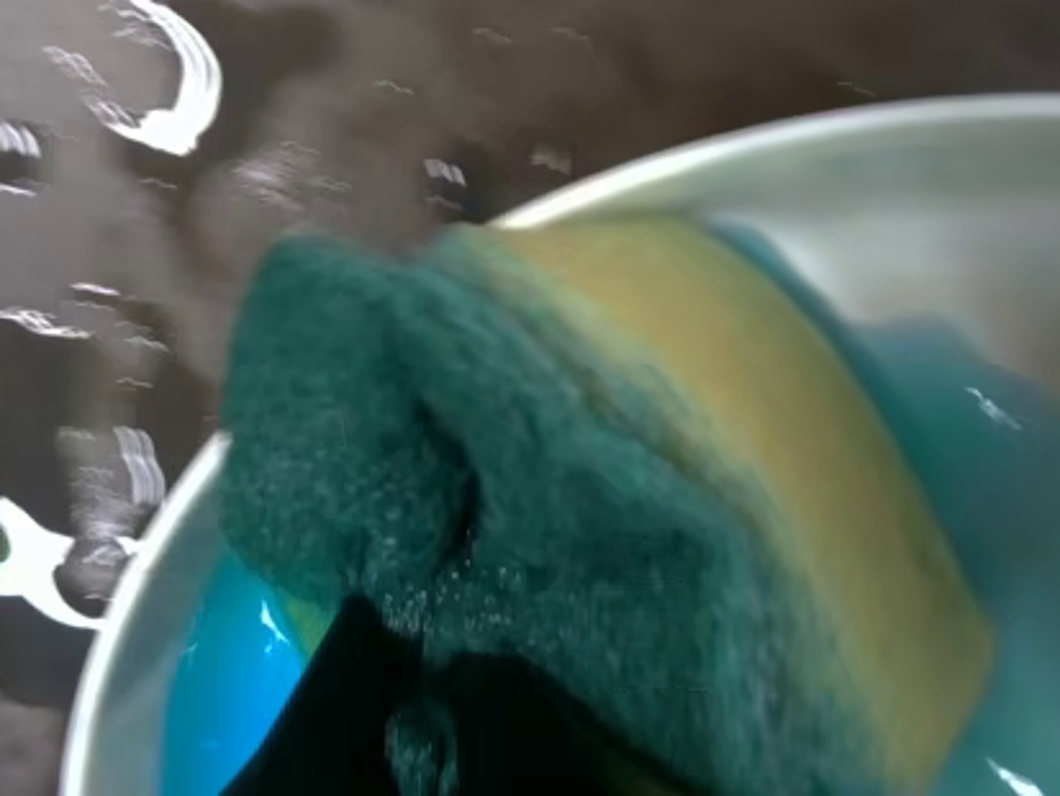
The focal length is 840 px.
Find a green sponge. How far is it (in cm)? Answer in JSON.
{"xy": [563, 453], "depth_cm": 8.1}
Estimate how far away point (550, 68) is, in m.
0.091
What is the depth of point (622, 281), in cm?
8.2
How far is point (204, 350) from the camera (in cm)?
10.4
